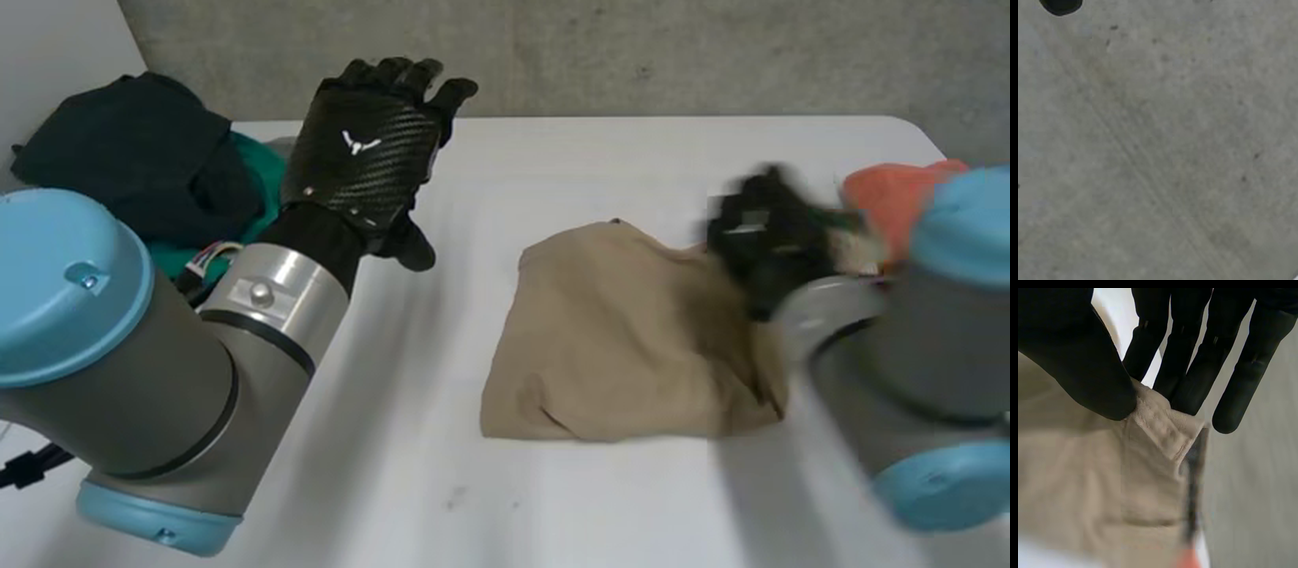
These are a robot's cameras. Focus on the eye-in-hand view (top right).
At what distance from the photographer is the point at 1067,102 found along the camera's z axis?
0.66 metres

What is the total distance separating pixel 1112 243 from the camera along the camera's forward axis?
2.103 ft

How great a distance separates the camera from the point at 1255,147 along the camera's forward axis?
27.30 inches

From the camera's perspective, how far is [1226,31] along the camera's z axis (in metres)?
0.71

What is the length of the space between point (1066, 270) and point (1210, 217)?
190mm

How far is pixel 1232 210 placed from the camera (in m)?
0.67

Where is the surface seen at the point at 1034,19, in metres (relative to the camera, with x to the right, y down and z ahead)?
(-0.155, -0.156, 0.670)

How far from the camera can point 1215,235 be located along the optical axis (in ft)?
2.18

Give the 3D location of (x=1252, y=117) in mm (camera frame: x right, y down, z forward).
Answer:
(135, -32, 699)

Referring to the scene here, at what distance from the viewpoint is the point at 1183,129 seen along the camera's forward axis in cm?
67.9

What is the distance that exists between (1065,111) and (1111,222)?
0.15m

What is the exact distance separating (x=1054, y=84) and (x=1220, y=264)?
31.7 centimetres

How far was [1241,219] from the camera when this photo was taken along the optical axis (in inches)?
26.51

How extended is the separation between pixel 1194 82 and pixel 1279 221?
23.0cm

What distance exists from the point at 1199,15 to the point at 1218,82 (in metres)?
0.10

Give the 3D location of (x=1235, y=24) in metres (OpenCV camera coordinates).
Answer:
(0.115, -0.171, 0.718)

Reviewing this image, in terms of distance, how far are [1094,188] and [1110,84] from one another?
138 millimetres

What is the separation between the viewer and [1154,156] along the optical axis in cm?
66.7
